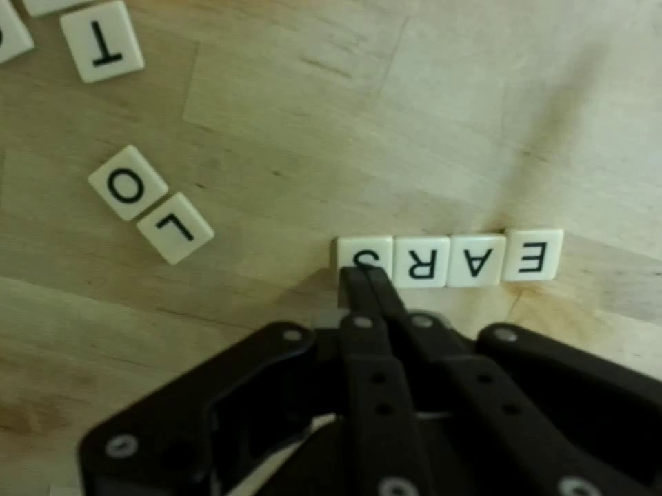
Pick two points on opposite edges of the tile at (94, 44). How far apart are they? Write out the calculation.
Physical span ≈ 1.9 cm
Endpoints: (71, 52), (134, 31)
Apparent span = √((134 - 71)² + (52 - 31)²) = 66 px
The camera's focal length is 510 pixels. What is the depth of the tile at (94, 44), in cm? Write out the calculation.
Depth = focal length × physical span / apparent span = 510 × 1.9 / 66 = 14.7 cm
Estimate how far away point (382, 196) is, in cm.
16.6
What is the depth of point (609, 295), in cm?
18.2
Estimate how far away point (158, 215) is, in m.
0.164
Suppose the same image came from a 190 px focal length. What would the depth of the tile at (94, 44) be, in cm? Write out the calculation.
Depth = focal length × physical span / apparent span = 190 × 1.9 / 66 = 5.5 cm
